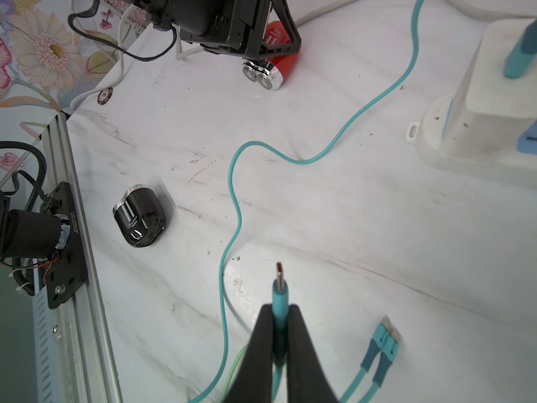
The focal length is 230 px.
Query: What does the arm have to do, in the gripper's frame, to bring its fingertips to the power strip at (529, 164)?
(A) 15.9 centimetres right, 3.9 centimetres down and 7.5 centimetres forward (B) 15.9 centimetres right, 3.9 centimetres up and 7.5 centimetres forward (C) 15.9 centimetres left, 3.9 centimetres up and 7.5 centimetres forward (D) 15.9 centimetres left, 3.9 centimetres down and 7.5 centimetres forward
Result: B
